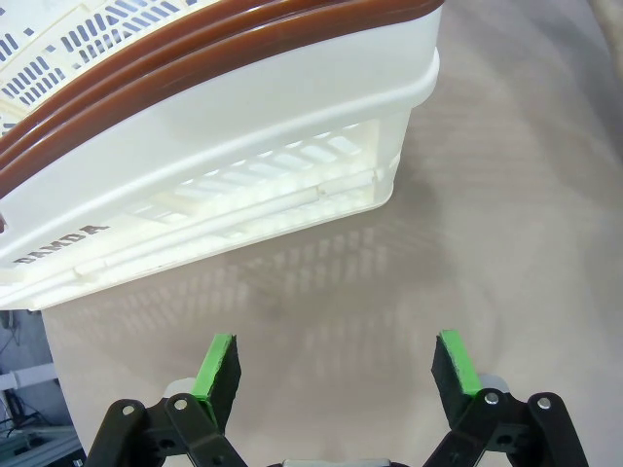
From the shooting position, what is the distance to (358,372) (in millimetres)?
243

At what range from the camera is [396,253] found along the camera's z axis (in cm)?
24.8

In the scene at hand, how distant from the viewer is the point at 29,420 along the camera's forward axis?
1207 millimetres

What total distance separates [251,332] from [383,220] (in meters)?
0.128

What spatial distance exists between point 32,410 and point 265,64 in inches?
80.68

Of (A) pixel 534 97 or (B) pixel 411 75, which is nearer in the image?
(B) pixel 411 75

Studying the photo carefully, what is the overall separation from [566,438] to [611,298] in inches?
9.37

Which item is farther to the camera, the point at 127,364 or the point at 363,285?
the point at 127,364

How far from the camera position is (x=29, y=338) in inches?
49.51

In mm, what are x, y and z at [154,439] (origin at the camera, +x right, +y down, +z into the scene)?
(-46, 59, 86)

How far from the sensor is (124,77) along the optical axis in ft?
0.197

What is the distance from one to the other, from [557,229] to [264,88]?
0.848ft

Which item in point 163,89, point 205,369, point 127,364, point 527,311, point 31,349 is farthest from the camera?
point 31,349

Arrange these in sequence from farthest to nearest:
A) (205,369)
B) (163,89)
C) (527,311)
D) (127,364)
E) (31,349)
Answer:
(31,349) → (127,364) → (527,311) → (205,369) → (163,89)

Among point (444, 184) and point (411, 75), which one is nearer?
point (411, 75)

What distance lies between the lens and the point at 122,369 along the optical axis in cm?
27.2

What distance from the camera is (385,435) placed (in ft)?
0.768

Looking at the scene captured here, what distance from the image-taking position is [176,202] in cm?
14.7

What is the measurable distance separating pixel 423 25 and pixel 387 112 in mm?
31

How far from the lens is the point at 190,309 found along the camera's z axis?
10.54 inches

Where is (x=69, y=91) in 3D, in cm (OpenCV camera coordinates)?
(-5.5, -3.4, 6.2)

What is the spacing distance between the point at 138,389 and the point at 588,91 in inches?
19.37

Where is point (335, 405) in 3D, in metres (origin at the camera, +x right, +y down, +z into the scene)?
(0.018, 0.123, 0.243)
